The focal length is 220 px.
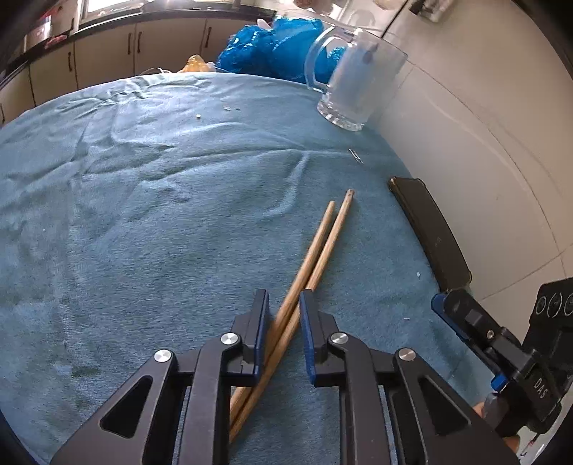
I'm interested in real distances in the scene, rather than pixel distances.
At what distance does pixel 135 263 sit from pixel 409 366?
0.145 m

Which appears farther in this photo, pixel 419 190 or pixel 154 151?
pixel 419 190

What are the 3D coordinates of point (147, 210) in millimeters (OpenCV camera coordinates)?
(-92, -19, 127)

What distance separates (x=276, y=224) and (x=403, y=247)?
0.426 feet

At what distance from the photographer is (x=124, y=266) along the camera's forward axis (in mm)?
105

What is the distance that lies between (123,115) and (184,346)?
9.15 inches

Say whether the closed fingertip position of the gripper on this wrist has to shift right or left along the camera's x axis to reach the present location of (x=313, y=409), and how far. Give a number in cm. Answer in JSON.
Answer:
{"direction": "right", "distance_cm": 1.8}

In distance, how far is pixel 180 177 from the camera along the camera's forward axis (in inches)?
5.83

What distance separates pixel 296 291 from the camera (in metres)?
0.132

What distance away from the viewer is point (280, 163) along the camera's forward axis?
0.624 feet

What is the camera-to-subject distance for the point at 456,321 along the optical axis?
0.095m

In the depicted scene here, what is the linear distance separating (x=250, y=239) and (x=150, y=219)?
6.9 cm

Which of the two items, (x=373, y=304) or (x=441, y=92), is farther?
(x=441, y=92)

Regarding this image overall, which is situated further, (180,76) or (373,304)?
(180,76)

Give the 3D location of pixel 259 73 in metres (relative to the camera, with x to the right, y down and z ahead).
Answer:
(-0.063, -0.412, 0.432)

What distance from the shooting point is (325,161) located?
21.5 cm

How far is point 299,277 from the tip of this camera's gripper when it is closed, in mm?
16

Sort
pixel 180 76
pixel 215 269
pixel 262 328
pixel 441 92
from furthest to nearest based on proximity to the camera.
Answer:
pixel 441 92
pixel 180 76
pixel 215 269
pixel 262 328

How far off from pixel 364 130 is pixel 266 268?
28.9 cm

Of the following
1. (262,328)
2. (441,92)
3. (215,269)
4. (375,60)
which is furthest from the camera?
(441,92)

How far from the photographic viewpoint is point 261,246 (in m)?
0.144

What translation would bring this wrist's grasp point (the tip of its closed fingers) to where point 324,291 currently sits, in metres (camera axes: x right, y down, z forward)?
(0.027, 0.000, 0.013)

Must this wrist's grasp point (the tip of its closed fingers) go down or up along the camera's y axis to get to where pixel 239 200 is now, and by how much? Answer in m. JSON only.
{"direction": "up", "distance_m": 0.063}

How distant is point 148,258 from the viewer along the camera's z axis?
11.4 cm

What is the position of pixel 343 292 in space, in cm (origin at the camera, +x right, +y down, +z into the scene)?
(4.1, 3.7, 14.8)

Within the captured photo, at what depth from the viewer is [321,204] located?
0.182m

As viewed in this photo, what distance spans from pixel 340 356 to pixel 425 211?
237 mm
